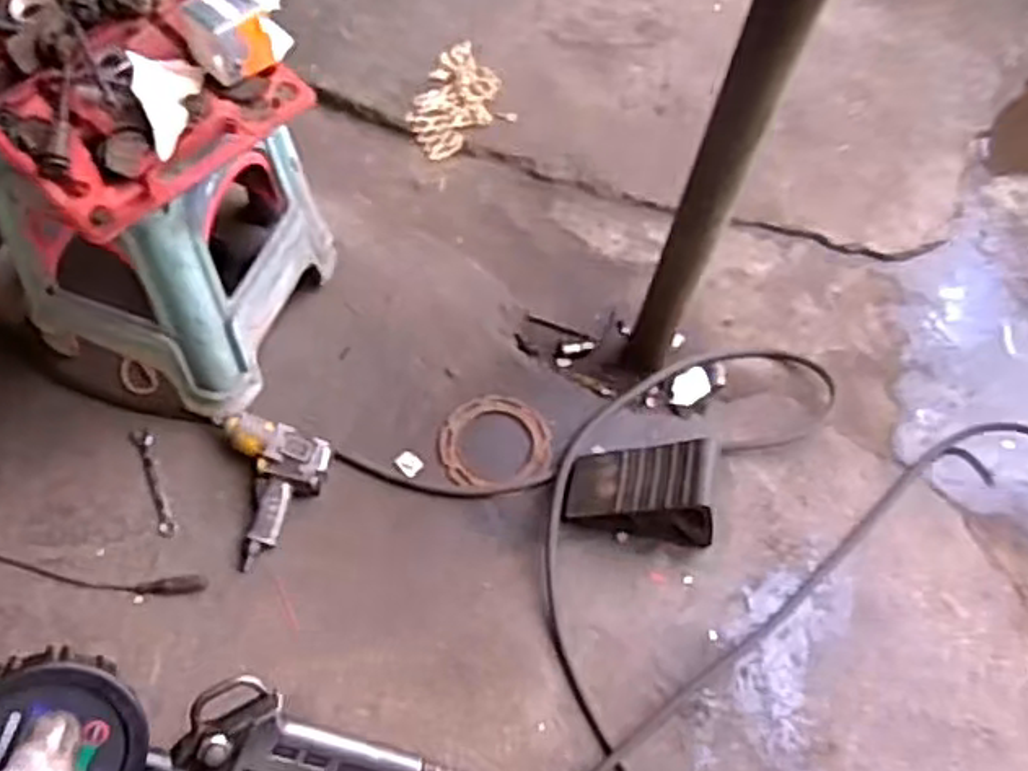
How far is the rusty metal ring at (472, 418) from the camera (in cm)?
166.2
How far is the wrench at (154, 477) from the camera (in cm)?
163.0
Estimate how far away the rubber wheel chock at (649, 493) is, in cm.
154.4
